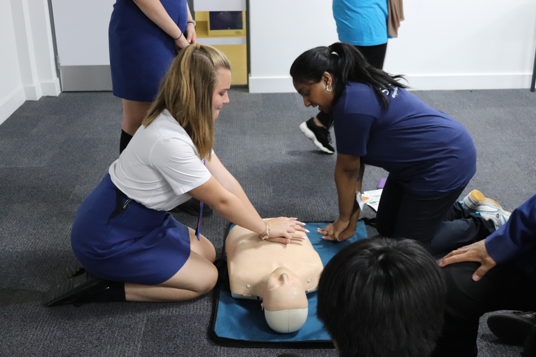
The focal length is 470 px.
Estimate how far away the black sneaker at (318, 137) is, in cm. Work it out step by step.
Edge pixels: (302, 122), (334, 152)
Physical size across the view ≈ 25.9 cm
Size in the image = √((334 − 302)² + (152 − 122)²) = 44 px
Depth = focal length × physical size / size in the image = 470 × 25.9 / 44 = 276.7 cm
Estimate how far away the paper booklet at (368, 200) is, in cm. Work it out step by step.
Edge pixels: (356, 199), (380, 199)
Physical size across the view ≈ 11.5 cm
Size in the image = 380 − 356 = 24 px
Depth = focal length × physical size / size in the image = 470 × 11.5 / 24 = 225.2 cm
